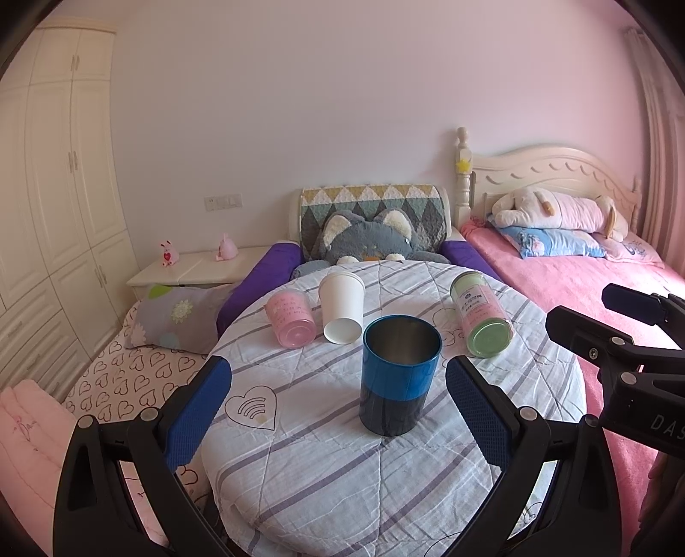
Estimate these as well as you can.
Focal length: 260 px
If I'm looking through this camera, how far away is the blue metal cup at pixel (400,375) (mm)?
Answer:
182 mm
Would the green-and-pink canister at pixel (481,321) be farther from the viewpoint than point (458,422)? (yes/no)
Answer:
yes
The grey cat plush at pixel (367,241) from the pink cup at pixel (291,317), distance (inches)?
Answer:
28.8 in
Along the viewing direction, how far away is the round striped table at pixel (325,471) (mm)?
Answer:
194 mm
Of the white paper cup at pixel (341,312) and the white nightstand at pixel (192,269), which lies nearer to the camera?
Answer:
the white paper cup
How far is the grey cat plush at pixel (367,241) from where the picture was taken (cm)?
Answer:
101.9 cm
